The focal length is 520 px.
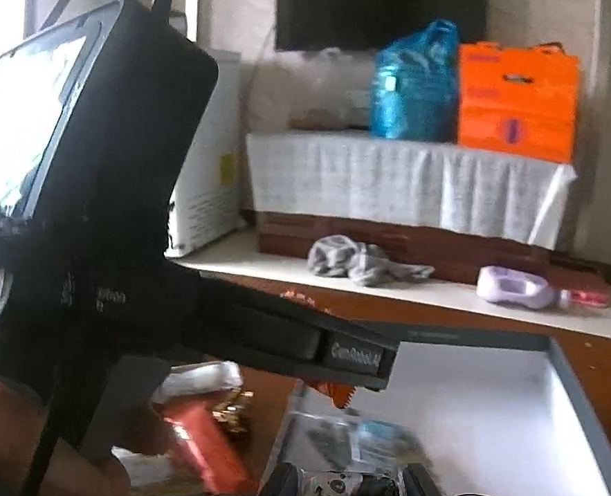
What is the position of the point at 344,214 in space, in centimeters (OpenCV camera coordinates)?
(16.0, -14.0, 213.4)

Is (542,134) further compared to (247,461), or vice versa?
(542,134)

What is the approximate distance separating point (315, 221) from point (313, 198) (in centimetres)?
10.0

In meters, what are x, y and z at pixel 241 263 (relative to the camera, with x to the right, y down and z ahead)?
(-0.274, 0.062, 2.198)

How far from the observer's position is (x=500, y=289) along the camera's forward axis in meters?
1.771

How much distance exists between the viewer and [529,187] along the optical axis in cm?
177.7

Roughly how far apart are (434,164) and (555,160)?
46.5cm

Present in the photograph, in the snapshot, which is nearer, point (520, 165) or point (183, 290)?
point (183, 290)

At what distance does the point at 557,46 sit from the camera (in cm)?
159.1

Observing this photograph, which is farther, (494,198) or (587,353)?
(494,198)

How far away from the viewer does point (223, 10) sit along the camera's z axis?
8.305ft

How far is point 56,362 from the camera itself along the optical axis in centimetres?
11.3

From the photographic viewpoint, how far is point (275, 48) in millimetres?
2428

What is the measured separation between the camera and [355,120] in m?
2.335

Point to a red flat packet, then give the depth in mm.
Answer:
(203, 453), 291 mm

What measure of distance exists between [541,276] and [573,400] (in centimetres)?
172.0

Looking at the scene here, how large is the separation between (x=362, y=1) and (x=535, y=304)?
155.2 cm

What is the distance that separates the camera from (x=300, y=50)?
2377 millimetres
